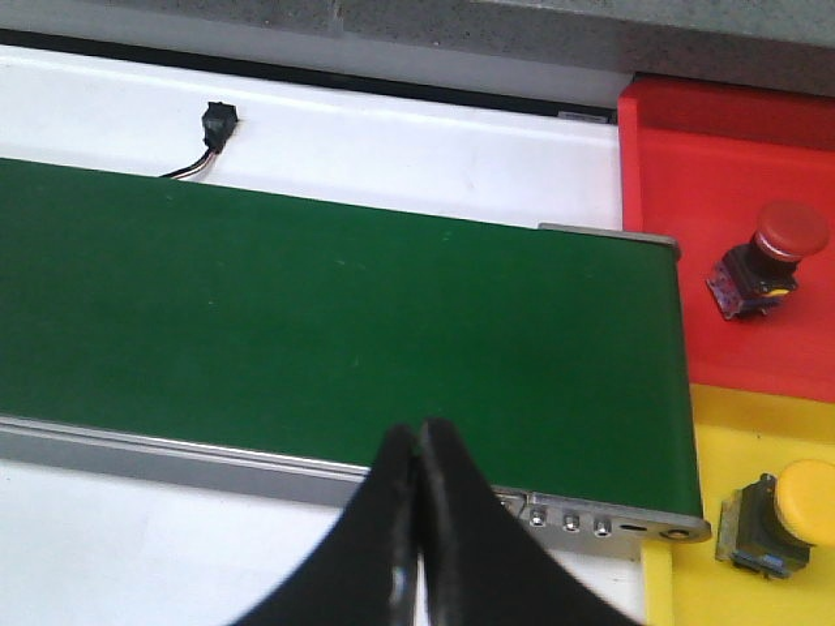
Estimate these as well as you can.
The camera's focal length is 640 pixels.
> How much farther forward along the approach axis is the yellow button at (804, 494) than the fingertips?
13.0 cm
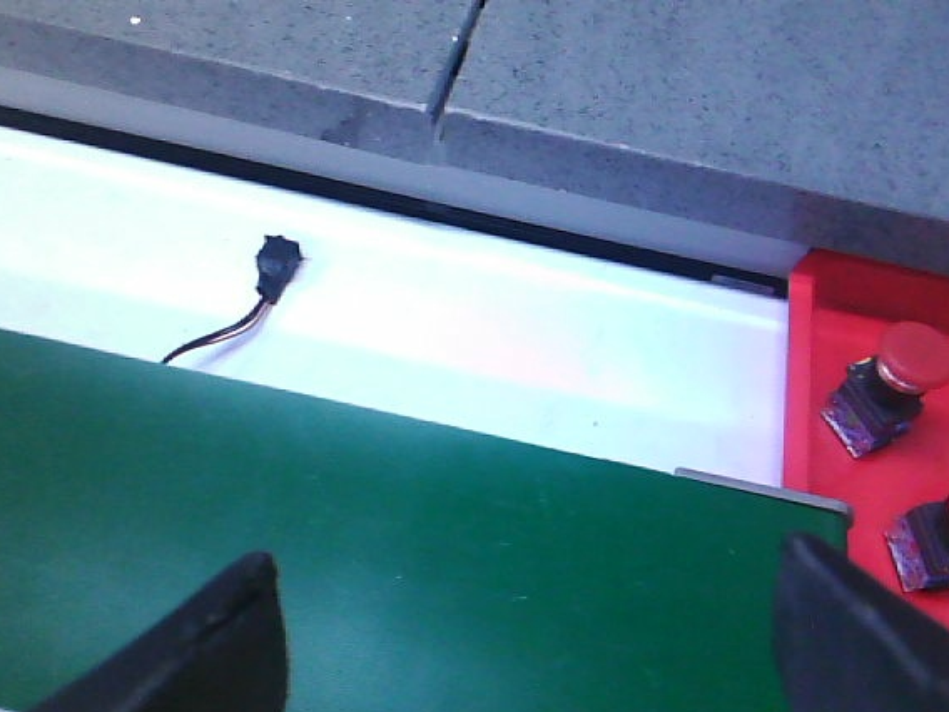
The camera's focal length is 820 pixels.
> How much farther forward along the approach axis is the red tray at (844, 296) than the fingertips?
37.3 cm
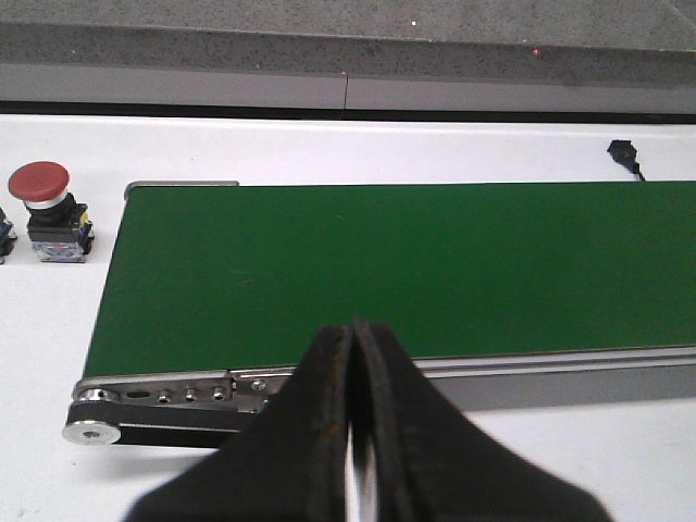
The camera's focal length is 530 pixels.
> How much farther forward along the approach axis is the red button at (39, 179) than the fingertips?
27.1 cm
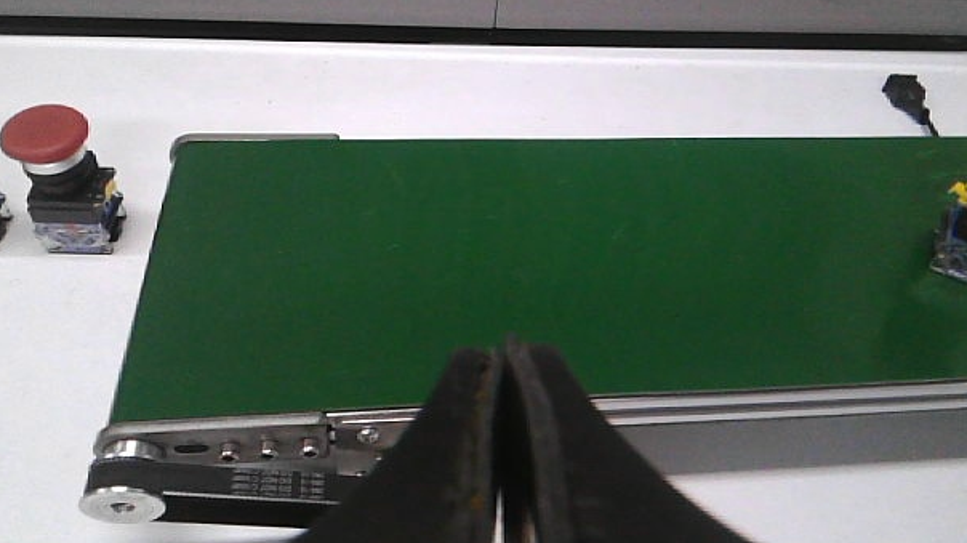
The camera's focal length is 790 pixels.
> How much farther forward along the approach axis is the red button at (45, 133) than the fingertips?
26.8 cm
